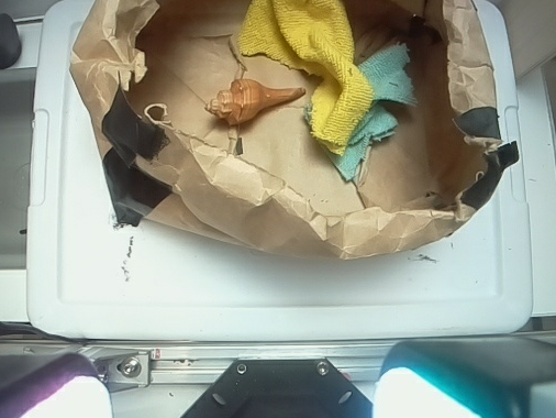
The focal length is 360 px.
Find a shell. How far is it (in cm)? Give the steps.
Location: (235, 105)
Opposite edges: (246, 79), (260, 110)
Size in pixels = √((260 - 246)² + (110 - 79)²) = 34 px
Physical size ≈ 2.5 cm
Distance = focal length · physical size / size in pixels = 360 · 2.5 / 34 = 26.5 cm
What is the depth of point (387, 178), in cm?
28.8
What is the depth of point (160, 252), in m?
0.291
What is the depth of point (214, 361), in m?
0.283
